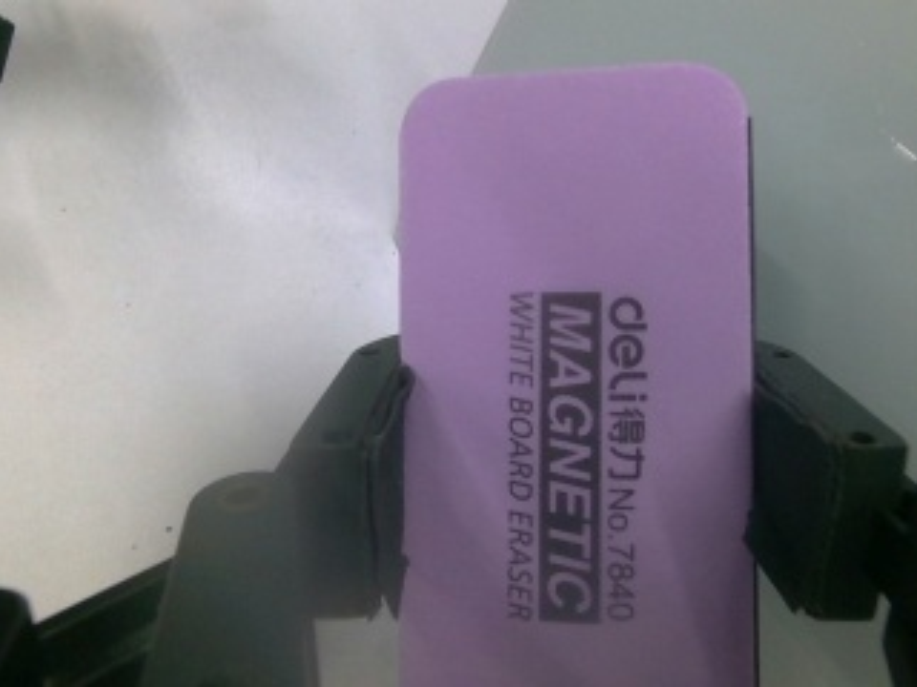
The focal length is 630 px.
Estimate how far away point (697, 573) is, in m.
0.081
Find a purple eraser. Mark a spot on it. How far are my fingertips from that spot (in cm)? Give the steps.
Where the fingertips would meet: pixel (561, 379), depth ≈ 11.2 cm
Purple eraser: pixel (574, 221), depth ≈ 8.4 cm
Ahead = object depth - fingertip depth = 8.4 - 11.2 = -2.8 cm
Right of the fingertips ≈ 0.0 cm
Down from the fingertips ≈ -2.3 cm
Total distance = √(ahead² + right² + down²) = √((-2.8)² + 0.0² + (-2.3)²) = 3.6 cm
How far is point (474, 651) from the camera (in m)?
0.085
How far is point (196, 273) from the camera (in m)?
0.200
